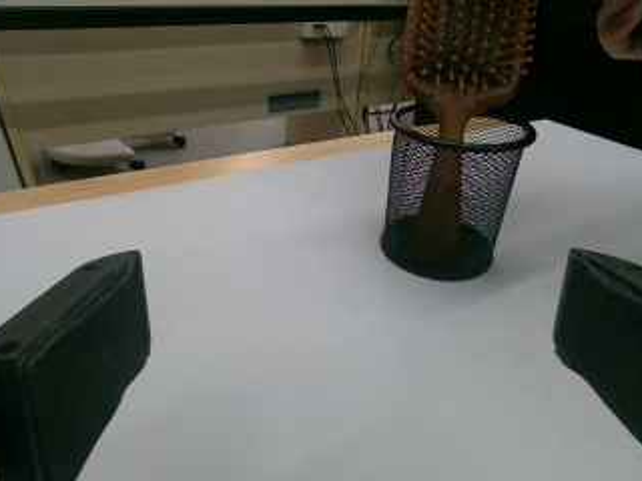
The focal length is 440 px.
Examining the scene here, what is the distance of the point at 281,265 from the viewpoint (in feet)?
1.00

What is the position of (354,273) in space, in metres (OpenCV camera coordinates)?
(0.022, 0.023, 0.302)

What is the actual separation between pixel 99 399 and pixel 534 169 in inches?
19.84

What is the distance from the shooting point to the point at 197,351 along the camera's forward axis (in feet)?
0.77

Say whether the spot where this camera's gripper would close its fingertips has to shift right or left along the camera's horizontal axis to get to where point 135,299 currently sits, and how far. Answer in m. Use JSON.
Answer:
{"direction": "left", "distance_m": 0.041}

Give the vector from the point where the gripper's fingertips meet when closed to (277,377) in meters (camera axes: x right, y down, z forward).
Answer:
(-0.027, 0.063, 0.108)

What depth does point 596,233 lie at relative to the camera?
14.42 inches

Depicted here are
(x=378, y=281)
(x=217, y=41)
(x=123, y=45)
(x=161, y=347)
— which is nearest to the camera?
(x=161, y=347)

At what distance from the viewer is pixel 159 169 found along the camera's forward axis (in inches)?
18.61

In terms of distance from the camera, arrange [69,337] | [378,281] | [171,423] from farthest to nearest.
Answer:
[378,281] → [171,423] → [69,337]

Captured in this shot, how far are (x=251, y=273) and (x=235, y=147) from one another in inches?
78.13

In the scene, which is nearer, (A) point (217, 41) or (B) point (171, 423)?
(B) point (171, 423)

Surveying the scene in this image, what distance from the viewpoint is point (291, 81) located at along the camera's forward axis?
1511 mm

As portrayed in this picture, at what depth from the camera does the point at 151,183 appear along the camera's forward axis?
17.33 inches

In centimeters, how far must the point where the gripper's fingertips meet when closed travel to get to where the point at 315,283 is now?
17.8

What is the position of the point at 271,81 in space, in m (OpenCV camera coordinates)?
(-0.168, -0.543, 1.477)

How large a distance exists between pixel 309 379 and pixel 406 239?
125 millimetres

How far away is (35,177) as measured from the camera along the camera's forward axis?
1.25 m

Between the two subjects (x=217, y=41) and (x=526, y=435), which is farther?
(x=217, y=41)

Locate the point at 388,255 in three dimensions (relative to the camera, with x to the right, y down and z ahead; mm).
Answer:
(48, 11, 319)

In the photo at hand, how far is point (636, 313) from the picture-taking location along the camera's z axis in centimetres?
7.3

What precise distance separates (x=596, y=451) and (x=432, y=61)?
240 millimetres

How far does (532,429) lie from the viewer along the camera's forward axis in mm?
204

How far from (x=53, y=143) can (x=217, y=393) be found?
1313 millimetres

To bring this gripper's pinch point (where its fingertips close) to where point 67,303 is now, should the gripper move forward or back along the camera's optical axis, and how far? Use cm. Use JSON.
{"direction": "back", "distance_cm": 4.7}

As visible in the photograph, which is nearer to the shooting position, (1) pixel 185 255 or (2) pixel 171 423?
(2) pixel 171 423

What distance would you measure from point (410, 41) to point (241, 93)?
1.25 meters
